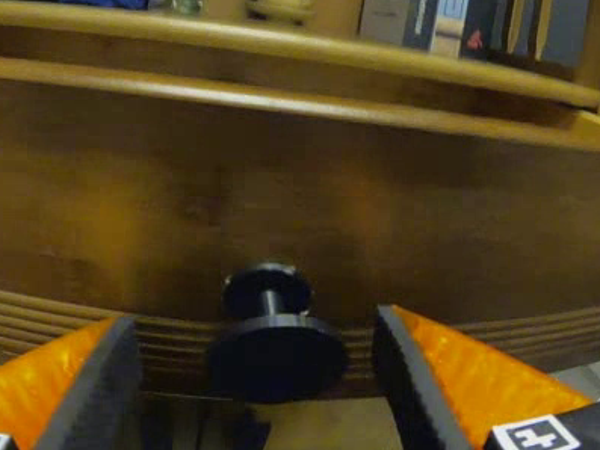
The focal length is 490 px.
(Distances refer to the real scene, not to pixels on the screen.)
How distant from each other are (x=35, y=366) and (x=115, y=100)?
8.8 cm

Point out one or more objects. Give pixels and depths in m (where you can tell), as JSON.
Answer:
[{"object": "wooden drawer", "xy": [124, 189], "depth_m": 0.142}, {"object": "countertop", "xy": [322, 49], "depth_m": 0.277}, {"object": "round dark knob", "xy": [272, 337]}]

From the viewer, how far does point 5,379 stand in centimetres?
9.9

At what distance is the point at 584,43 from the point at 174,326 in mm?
371

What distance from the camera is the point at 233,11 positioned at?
0.580 meters

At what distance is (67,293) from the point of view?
0.530 feet

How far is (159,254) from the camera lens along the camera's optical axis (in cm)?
15.6

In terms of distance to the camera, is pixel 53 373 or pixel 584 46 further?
pixel 584 46

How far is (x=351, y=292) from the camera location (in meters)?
0.176

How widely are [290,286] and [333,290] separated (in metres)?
0.020

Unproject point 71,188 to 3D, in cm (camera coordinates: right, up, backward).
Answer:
(-7.0, 1.1, -13.9)

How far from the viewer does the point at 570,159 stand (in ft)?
0.524

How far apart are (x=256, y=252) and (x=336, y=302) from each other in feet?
0.130

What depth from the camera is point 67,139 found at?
130 mm

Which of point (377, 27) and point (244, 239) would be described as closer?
point (244, 239)

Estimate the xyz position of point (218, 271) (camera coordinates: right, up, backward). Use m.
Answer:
(-0.027, -0.018, -0.163)

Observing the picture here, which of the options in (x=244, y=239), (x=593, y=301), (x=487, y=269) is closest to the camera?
(x=244, y=239)

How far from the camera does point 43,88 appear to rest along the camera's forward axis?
0.121m
